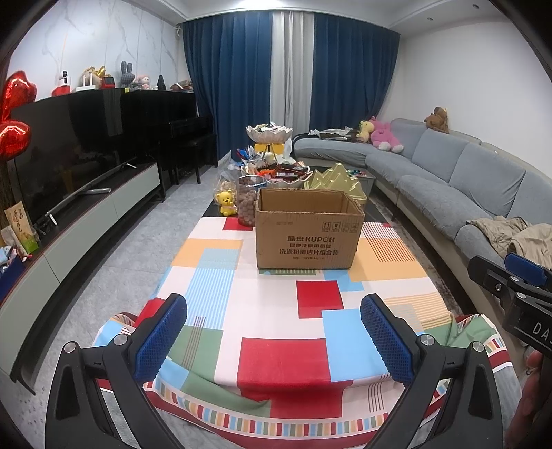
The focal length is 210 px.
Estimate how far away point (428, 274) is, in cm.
100.2
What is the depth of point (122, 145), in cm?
139.0
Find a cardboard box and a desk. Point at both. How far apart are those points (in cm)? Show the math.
Cardboard box: at (308, 232), depth ≈ 43.4 cm
Desk: at (310, 331), depth ≈ 35.7 cm
Gap across the image ≈ 18.2 cm
Depth gap = 43.4 − 35.7 = 7.7 cm
Distance = √(gap across the image² + depth gap²) = √(18.2² + 7.7²) = 19.8 cm
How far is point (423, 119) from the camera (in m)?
1.840
